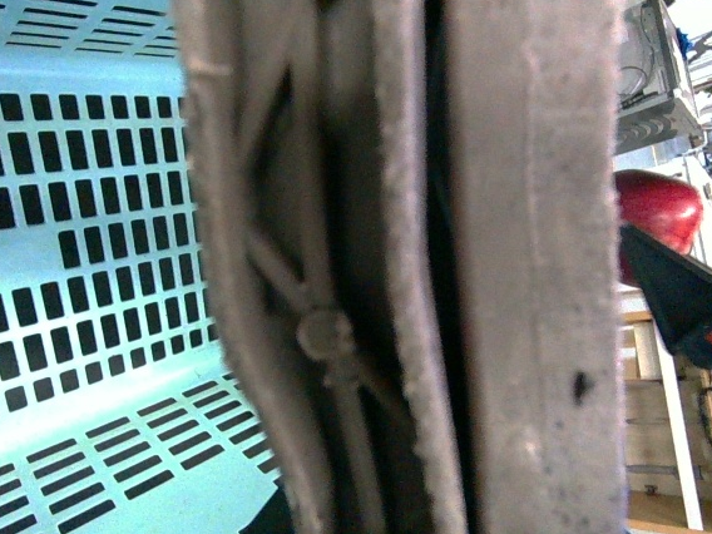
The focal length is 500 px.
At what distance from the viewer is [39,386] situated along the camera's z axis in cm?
28.3

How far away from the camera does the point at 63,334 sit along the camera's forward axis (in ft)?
0.954

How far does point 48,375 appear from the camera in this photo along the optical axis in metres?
0.286

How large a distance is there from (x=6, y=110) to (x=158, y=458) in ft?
0.661

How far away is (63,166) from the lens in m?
0.273

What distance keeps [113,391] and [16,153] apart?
0.491 ft

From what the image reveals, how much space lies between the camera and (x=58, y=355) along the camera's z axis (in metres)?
0.288

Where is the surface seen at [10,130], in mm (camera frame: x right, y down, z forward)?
(-175, -69, 253)

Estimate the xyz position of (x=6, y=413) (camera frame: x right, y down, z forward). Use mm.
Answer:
(-191, 80, 272)

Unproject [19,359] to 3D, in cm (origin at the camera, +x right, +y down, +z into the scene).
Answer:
(-18.5, 5.1, 27.3)

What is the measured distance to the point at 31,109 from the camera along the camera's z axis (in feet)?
0.822

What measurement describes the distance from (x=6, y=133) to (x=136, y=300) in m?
0.115

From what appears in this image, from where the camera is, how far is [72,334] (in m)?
0.290

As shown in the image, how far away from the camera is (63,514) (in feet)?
0.796

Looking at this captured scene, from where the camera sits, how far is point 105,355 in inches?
12.06
